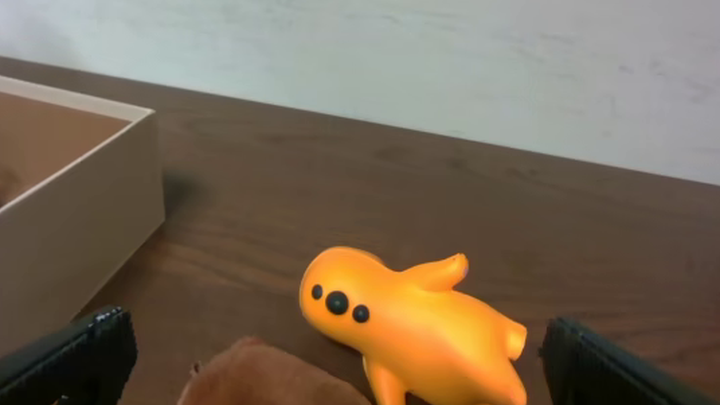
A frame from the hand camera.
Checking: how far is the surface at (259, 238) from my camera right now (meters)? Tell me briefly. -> Roughly 0.38 metres.
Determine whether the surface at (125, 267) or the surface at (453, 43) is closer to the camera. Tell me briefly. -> The surface at (125, 267) is the nearer one.
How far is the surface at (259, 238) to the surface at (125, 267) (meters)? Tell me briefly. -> Around 0.11 metres.
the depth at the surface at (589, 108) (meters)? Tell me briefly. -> 0.58 metres.
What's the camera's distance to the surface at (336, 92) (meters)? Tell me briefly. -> About 0.60 metres from the camera.
